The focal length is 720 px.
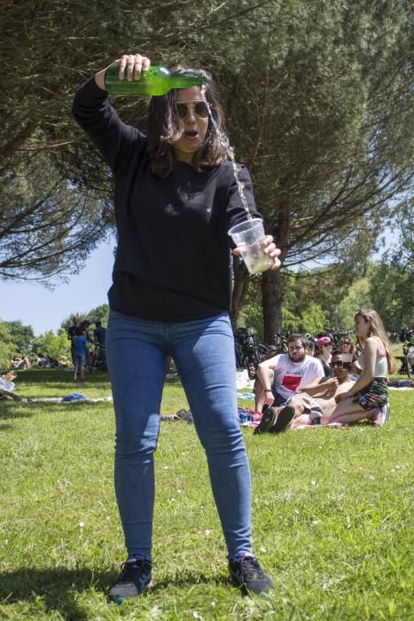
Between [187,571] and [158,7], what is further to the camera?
[158,7]

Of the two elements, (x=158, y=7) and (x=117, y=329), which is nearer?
(x=117, y=329)

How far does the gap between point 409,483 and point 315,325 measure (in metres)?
43.9

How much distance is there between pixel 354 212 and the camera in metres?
21.7

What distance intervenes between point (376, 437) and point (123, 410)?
4.68m

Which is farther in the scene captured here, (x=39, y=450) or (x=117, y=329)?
(x=39, y=450)

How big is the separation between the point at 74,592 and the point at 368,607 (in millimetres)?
1062

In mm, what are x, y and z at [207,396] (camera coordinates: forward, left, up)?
(2633, -3, -311)

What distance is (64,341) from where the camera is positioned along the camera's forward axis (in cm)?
7412

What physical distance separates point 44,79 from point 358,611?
887 cm

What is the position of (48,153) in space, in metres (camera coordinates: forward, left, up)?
(16.67, 3.65, 3.62)

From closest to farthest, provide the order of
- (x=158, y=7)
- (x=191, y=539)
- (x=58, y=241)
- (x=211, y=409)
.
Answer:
1. (x=211, y=409)
2. (x=191, y=539)
3. (x=158, y=7)
4. (x=58, y=241)

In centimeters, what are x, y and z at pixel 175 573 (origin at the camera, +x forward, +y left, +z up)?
(288, 12, -105)

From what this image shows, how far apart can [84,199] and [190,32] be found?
1319 cm

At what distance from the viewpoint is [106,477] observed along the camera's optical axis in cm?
524

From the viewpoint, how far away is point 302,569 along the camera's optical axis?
2857 mm

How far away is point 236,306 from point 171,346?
2061 centimetres

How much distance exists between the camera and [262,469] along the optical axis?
519 cm

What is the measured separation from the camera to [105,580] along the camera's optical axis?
284 cm

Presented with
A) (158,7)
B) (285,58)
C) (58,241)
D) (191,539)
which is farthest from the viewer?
(58,241)

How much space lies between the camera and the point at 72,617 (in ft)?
8.06

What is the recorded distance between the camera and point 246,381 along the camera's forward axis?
59.3ft

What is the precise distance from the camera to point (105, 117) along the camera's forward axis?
2746 mm
